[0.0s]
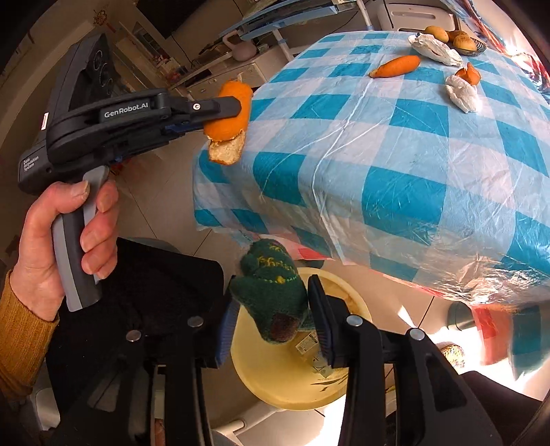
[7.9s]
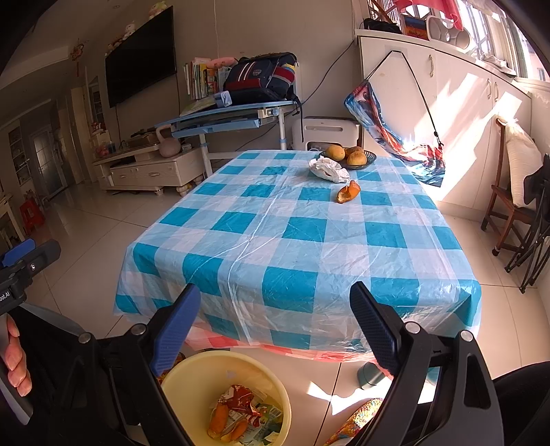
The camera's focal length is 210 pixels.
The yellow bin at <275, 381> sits 26.1 centimeters from the camera.
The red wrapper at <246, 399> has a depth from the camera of 34.0 centimeters.
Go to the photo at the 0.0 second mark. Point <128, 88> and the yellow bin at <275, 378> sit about 576.9 centimeters from each other.
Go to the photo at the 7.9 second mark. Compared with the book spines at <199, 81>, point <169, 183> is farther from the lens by 32.4 centimeters.
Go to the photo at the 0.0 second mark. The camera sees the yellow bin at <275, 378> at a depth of 30.2 centimeters.
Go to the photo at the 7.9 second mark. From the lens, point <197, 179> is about 153.2 centimeters away.
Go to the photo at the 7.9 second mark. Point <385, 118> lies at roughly 83.2 centimeters from the camera.
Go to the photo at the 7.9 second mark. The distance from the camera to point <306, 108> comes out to 116.7 centimeters.
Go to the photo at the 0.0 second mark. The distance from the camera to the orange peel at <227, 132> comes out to 14.7 centimeters.
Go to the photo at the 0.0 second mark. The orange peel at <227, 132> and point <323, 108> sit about 11.2 centimeters from each other.
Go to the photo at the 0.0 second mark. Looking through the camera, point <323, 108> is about 19.3 centimeters away.
